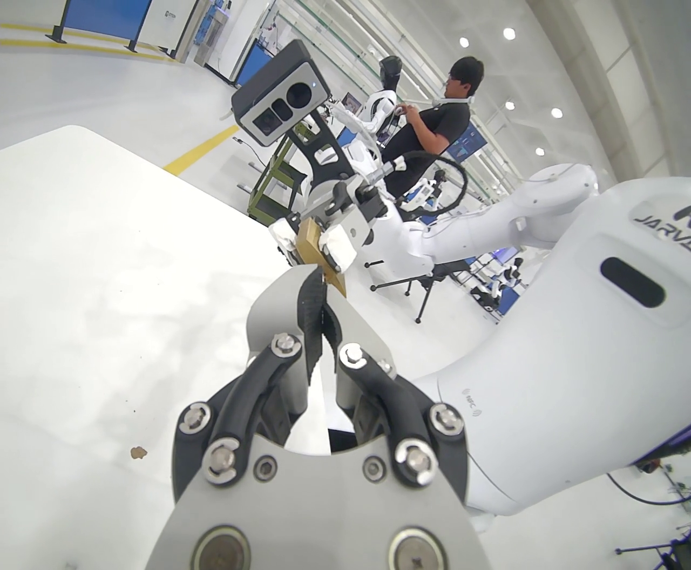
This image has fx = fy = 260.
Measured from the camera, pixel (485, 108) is 492 cm away.
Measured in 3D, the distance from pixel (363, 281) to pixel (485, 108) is 506 cm.
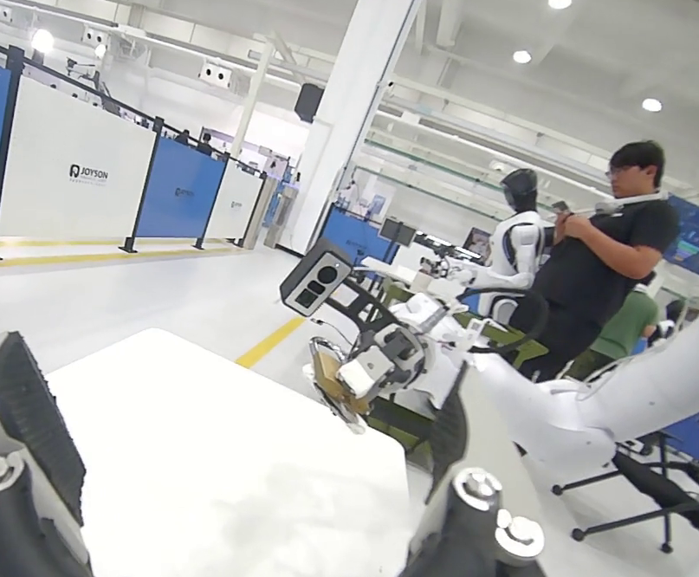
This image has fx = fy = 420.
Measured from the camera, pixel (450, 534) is 8 cm away.
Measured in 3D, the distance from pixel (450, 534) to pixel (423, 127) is 657 cm.
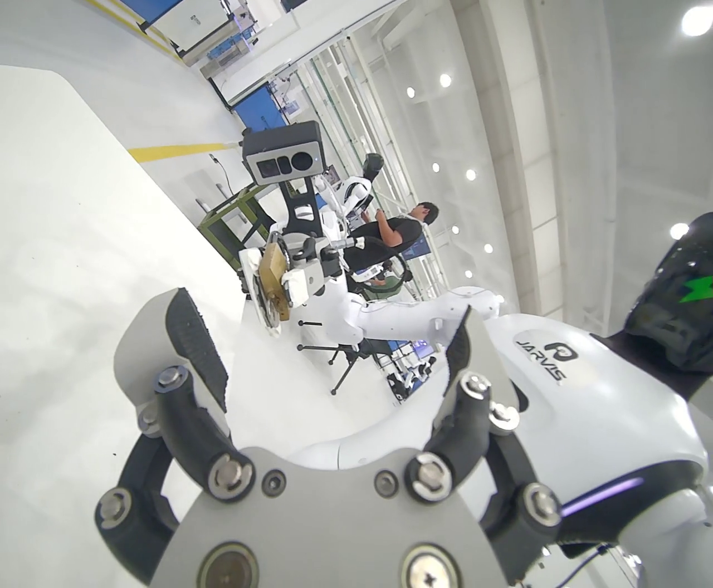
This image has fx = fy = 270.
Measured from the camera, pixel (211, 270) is 63 cm away.
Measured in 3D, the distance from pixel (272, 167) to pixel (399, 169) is 617 cm.
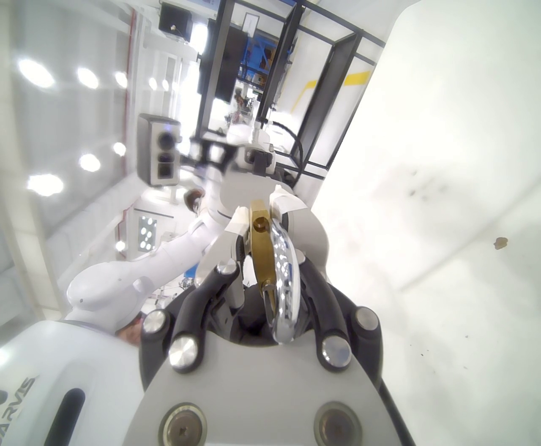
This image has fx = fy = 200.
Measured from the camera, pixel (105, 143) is 391 cm away.
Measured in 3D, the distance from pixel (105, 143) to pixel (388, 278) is 521 cm.
